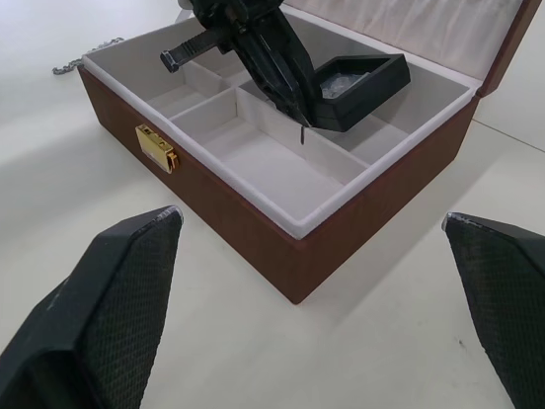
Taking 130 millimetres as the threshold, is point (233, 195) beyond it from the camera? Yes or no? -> Yes.
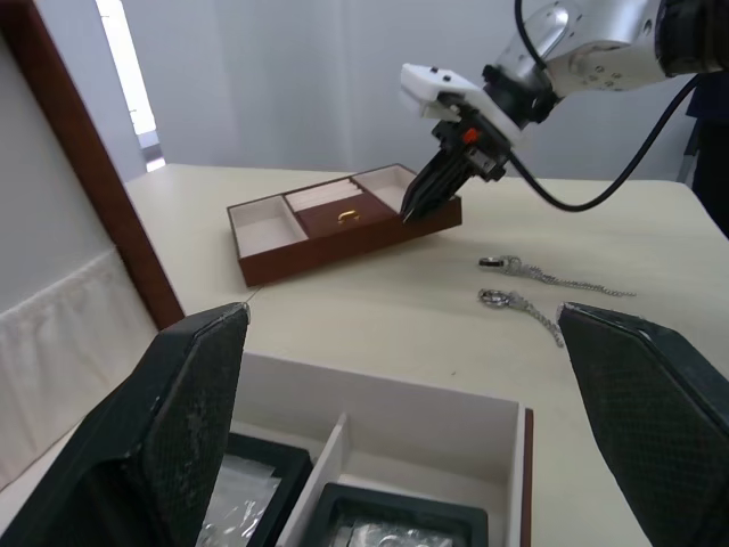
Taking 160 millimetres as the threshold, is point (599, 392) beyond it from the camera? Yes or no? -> No.
